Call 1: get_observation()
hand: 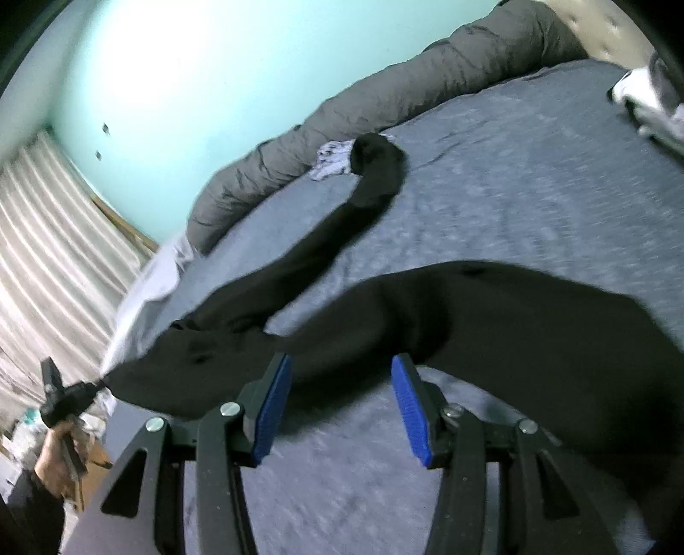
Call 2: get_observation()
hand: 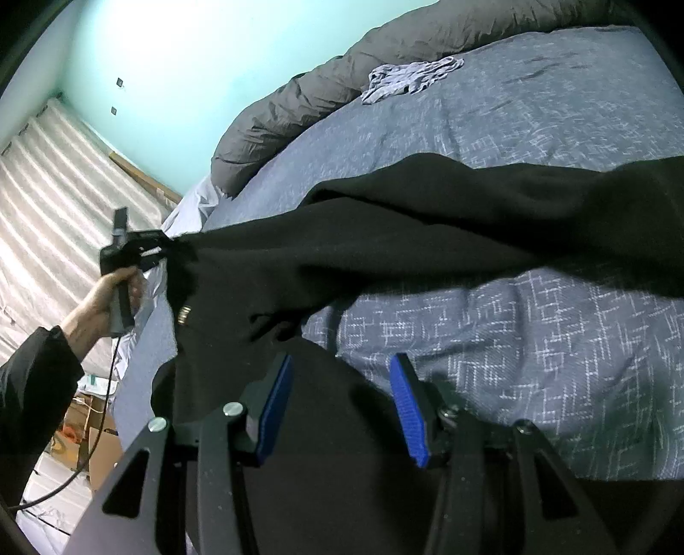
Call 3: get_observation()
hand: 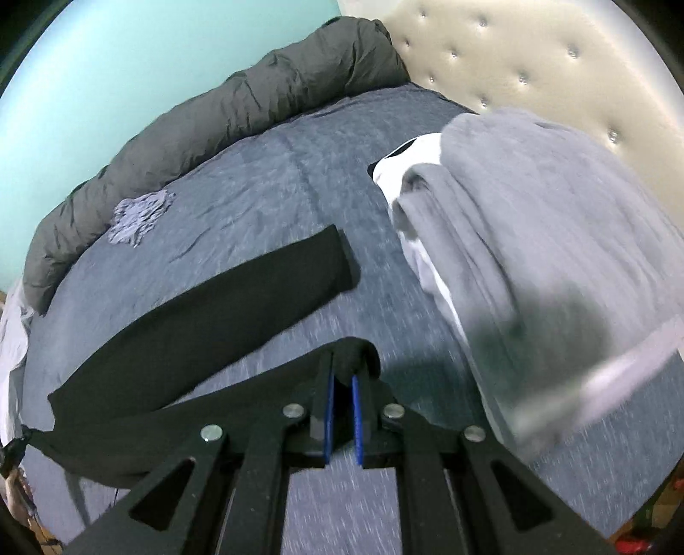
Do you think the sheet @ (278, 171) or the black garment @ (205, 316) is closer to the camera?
It looks like the black garment is nearer.
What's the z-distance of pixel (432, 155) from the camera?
About 0.289m from the camera.
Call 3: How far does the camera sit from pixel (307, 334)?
The camera is 0.334m from pixel (307, 334).
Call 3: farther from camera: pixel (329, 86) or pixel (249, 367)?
It would be pixel (329, 86).
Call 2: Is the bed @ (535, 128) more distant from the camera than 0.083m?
yes
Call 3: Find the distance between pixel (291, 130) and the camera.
Pixel (291, 130) sits about 0.613m away.
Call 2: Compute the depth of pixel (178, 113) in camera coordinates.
1.069m or so.
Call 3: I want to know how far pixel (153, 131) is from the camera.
About 0.600m from the camera.
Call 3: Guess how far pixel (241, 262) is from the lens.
Its depth is about 0.423m.
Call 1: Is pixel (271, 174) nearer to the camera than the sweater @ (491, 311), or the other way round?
I'd say the sweater @ (491, 311).
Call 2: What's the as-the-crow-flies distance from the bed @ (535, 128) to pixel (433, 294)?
Around 0.201m, point to point.
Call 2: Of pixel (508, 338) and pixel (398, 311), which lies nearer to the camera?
pixel (508, 338)
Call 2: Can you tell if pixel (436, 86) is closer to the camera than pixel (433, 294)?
no
